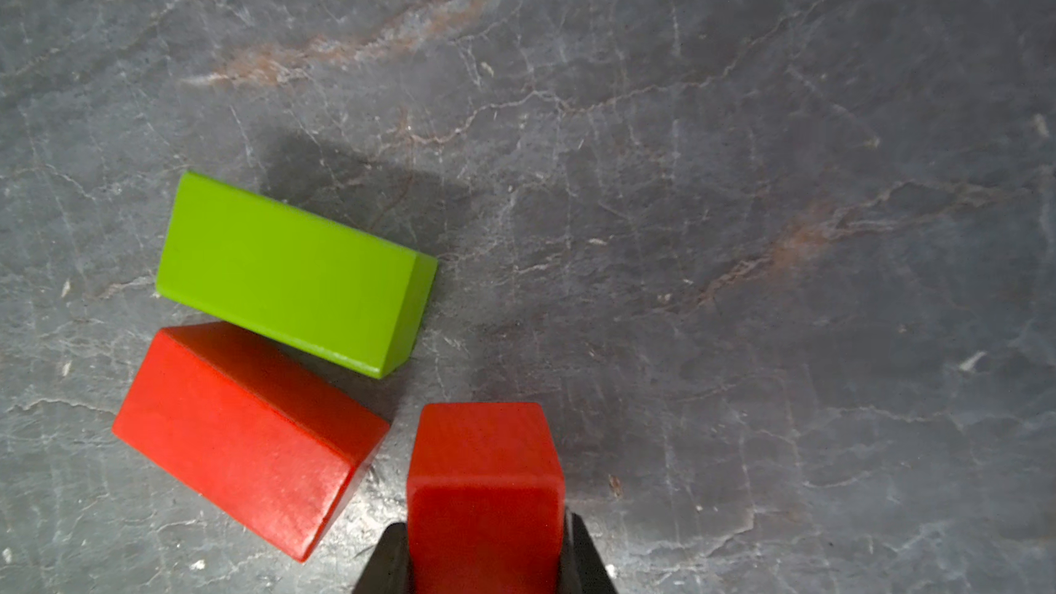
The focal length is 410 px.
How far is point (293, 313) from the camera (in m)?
0.10
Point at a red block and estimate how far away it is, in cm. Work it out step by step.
Position in the image: (266, 439)
Endpoints: (146, 357), (349, 496)
Apparent span = √((349 - 146)² + (496 - 357)²) = 246 px
Real span ≈ 6.0 cm
Distance from the camera = focal length · real span / apparent span = 410 · 6.0 / 246 = 10.0 cm
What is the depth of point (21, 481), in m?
0.14
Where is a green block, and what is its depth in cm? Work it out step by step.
Position in the image: (307, 281)
Endpoints: (270, 337), (314, 214)
Apparent span = √((314 - 270)² + (337 - 214)²) = 131 px
Real span ≈ 3.0 cm
Distance from the camera = focal length · real span / apparent span = 410 · 3.0 / 131 = 9.4 cm
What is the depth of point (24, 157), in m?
0.14
